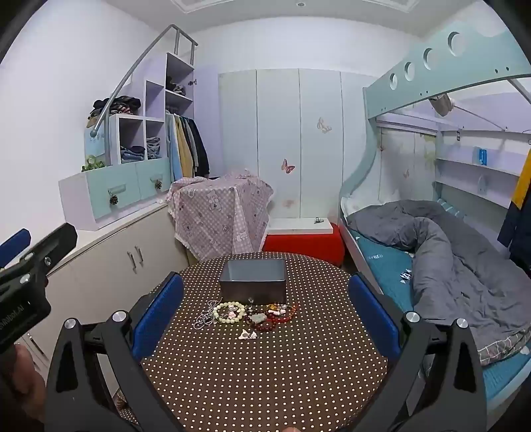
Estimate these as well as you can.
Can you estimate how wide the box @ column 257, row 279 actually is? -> 13.7 cm
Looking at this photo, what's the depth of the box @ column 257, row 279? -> 41.0 cm
